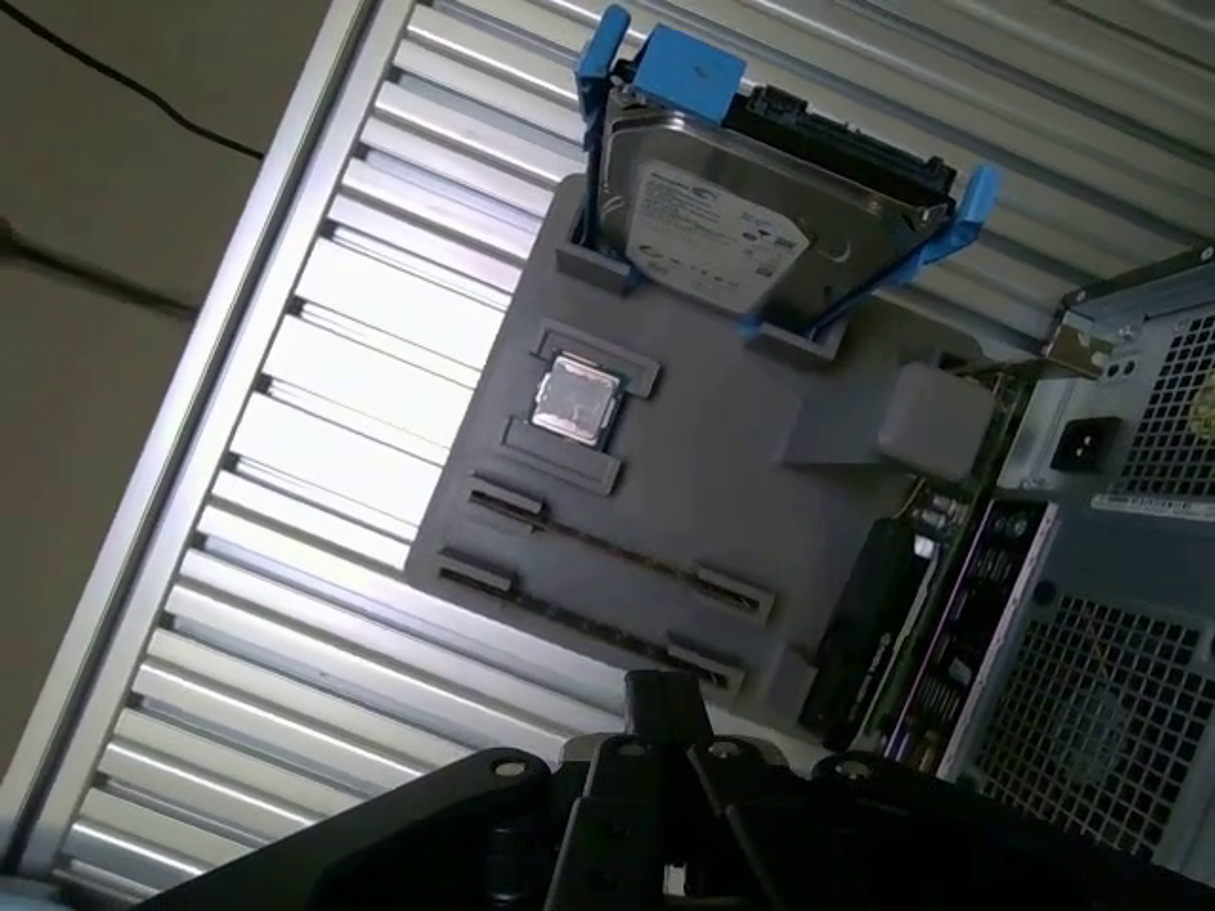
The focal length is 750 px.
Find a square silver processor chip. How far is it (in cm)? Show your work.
Position in the image: (576, 393)
Endpoints: (539, 385), (611, 413)
Apparent span = √((611 - 539)² + (413 - 385)²) = 77 px
Real span ≈ 3.4 cm
Distance = focal length × real span / apparent span = 750 × 3.4 / 77 = 33.1 cm
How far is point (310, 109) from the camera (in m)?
0.345
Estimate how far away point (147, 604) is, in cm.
34.4
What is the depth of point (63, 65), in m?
0.931
